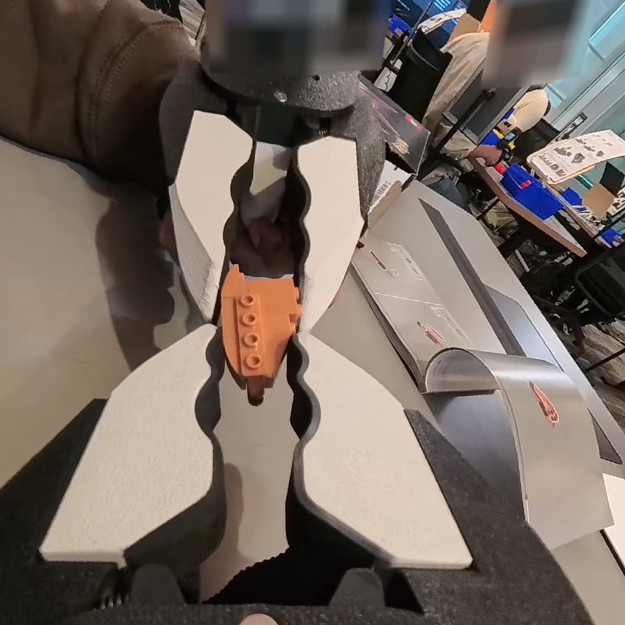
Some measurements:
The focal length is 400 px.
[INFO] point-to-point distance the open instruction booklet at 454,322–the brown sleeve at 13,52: 41.7 centimeters
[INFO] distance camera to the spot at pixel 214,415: 10.2 centimeters
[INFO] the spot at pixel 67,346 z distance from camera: 17.2 centimeters
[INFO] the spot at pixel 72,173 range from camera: 25.4 centimeters
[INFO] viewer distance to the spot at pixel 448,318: 44.2 centimeters
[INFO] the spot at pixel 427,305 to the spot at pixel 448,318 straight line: 2.9 centimeters
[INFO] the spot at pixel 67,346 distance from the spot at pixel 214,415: 11.2 centimeters
